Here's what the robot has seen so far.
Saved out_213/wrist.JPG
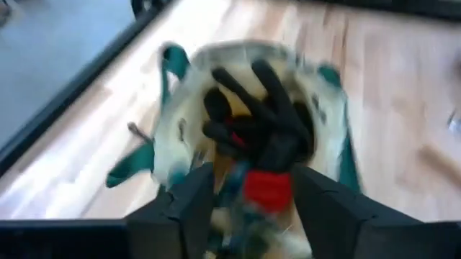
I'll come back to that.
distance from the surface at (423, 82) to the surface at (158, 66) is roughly 46.8cm
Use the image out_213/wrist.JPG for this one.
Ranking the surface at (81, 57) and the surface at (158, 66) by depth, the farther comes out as the surface at (81, 57).
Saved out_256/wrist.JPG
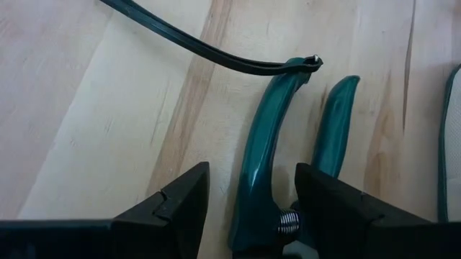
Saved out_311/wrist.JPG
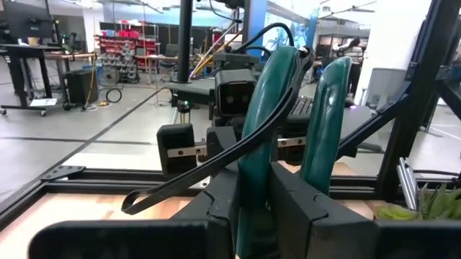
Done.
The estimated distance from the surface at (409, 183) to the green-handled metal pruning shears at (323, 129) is 47.5cm.
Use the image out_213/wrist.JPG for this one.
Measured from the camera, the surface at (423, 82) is 39.4cm away.
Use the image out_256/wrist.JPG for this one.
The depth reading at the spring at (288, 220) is 10.1cm.
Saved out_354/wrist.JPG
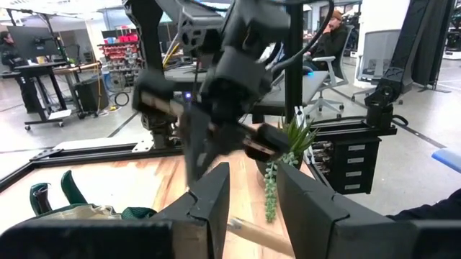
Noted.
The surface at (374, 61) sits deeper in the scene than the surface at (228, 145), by 291.1cm.
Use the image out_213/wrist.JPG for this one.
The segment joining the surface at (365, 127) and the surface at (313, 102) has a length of 25.9cm.
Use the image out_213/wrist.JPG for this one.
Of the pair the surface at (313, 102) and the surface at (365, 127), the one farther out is the surface at (365, 127).
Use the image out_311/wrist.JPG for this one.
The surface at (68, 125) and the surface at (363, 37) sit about 482.0cm from each other.
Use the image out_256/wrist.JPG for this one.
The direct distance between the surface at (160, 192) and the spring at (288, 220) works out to 5.8cm.
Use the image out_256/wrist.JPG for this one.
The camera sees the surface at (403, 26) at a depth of 14.9cm.
